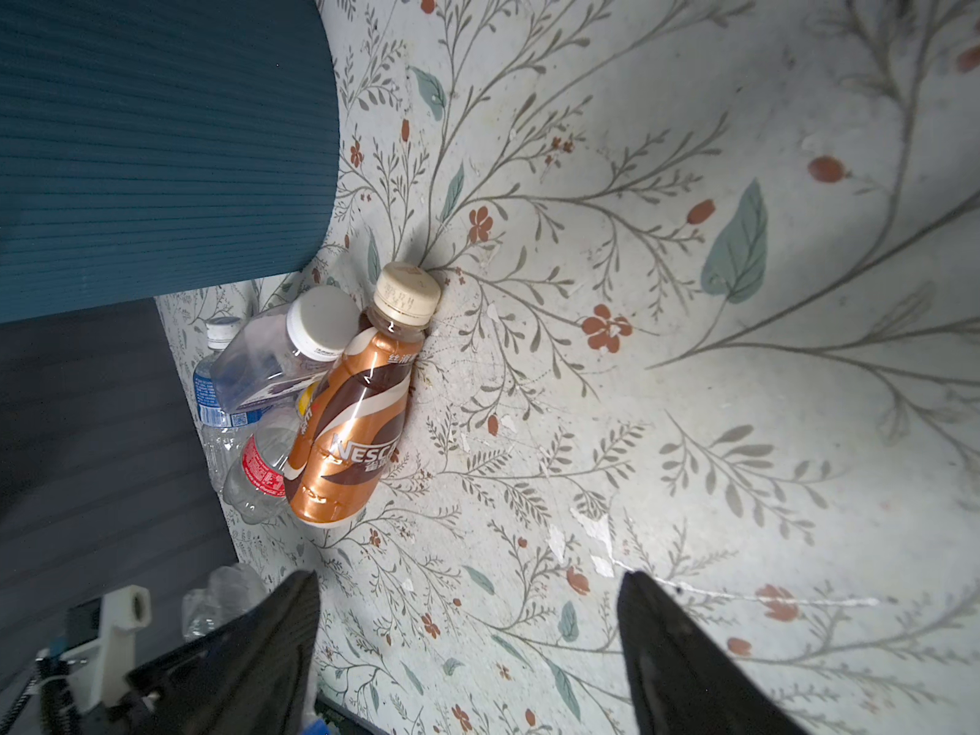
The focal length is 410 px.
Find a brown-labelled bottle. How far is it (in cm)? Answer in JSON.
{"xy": [353, 422], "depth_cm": 22.6}
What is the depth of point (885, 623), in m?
0.120
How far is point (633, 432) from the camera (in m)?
0.163
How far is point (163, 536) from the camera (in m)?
0.675
